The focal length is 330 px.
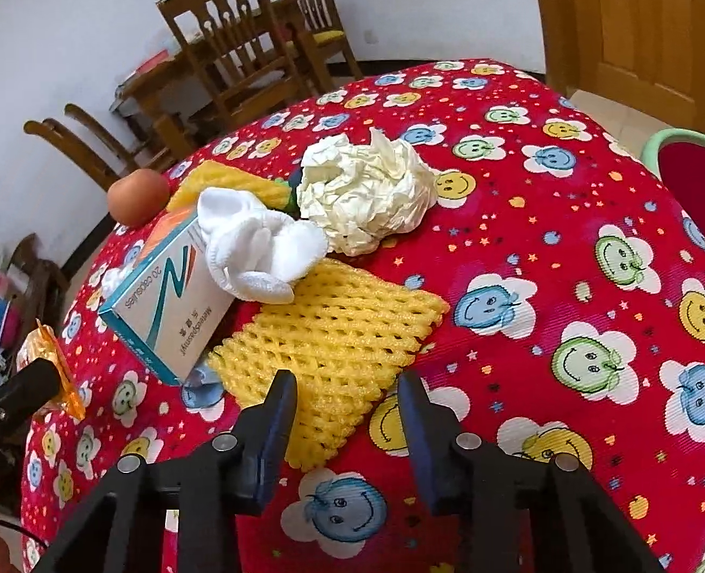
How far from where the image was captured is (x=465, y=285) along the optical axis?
0.142 m

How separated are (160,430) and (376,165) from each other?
0.587 feet

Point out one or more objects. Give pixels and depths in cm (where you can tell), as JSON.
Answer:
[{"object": "yellow foam fruit net", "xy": [336, 340]}, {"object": "crumpled cream paper ball", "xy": [369, 192], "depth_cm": 14.7}, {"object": "white sock", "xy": [255, 248], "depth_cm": 12.3}]

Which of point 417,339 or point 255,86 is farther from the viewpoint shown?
point 255,86

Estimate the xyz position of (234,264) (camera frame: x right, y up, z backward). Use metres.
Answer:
(-0.044, 0.008, -0.118)

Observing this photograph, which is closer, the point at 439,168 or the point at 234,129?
the point at 439,168

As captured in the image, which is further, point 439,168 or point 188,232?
point 439,168

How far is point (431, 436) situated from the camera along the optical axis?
78mm

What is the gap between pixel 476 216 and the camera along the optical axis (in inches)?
6.44

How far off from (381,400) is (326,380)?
0.023 m

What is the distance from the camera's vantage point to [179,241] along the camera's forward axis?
0.460 ft

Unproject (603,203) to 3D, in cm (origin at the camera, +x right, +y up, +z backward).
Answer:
(13.7, 4.6, -13.8)

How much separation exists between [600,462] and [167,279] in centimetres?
18.9

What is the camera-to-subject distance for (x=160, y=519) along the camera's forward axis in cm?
5.6

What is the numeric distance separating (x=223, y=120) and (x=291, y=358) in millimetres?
1181

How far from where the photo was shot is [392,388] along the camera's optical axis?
0.123m

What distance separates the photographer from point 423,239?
165 mm

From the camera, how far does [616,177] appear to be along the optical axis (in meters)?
0.144
